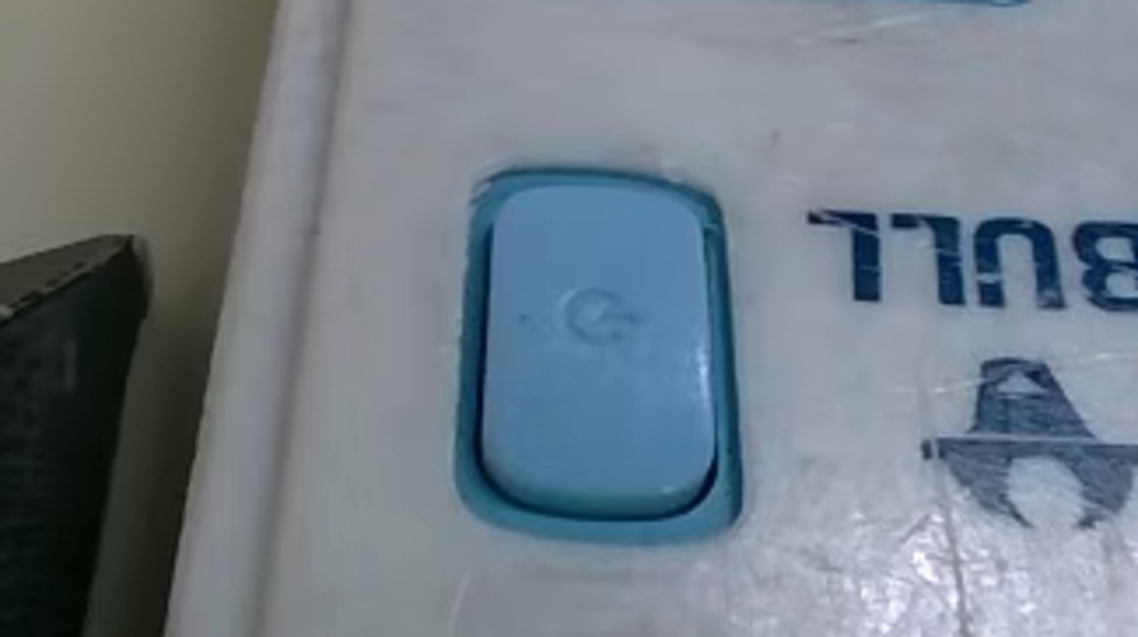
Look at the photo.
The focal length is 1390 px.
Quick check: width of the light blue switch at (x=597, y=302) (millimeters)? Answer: 12 millimeters
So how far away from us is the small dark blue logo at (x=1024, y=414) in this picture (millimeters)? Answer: 69 millimeters
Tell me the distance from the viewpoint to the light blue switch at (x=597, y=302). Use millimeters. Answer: 72 millimeters
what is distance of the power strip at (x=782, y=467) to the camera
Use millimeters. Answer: 67 millimeters
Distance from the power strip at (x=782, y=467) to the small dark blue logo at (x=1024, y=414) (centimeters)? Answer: 1.3 centimeters
